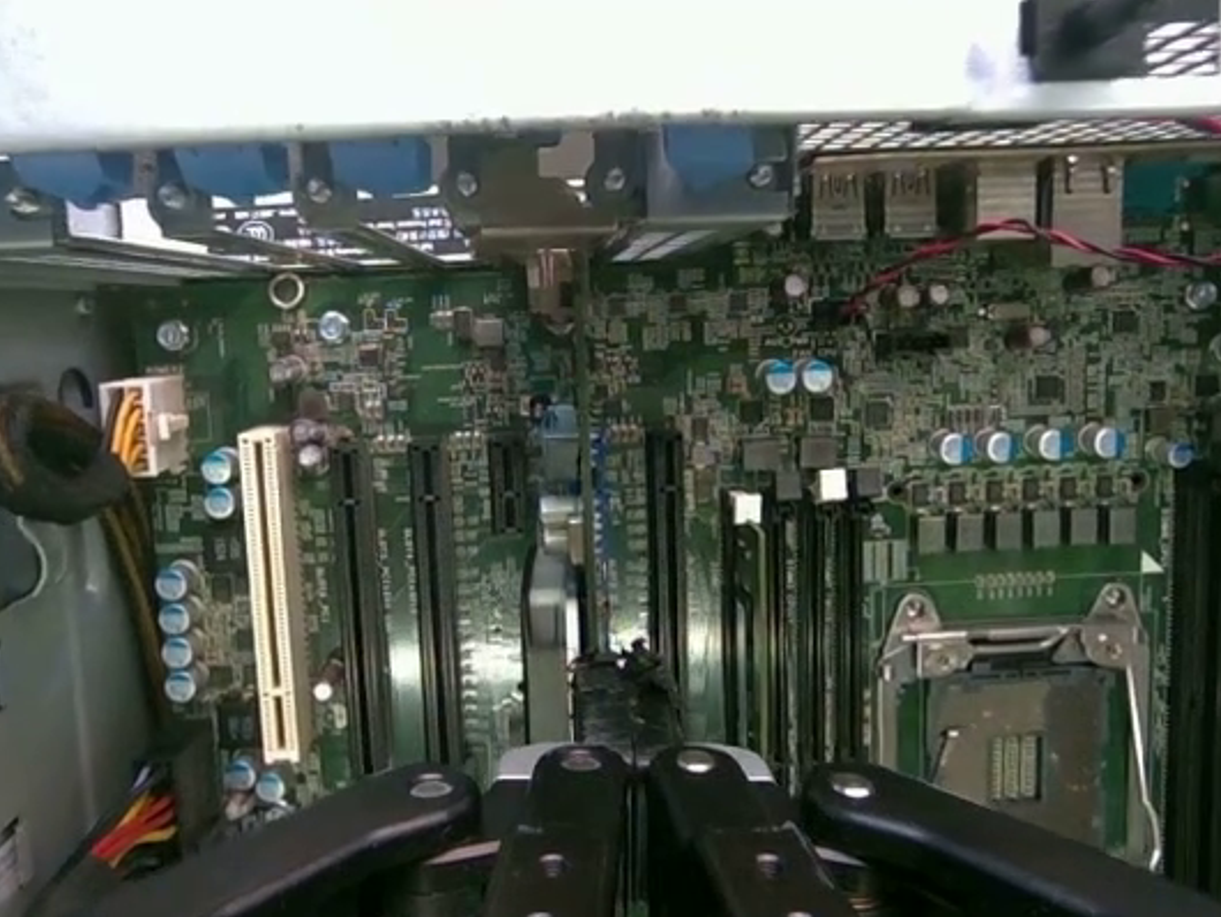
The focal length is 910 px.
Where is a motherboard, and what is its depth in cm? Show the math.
Position in the image: (798, 501)
Edge pixels: (155, 513), (1185, 513)
Apparent size = 1185 - 155 = 1030 px
Actual size ≈ 27.7 cm
Distance = focal length * actual size / apparent size = 910 * 27.7 / 1030 = 24.5 cm
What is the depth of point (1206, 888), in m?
0.26
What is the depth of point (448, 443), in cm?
23.8
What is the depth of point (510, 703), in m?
0.24
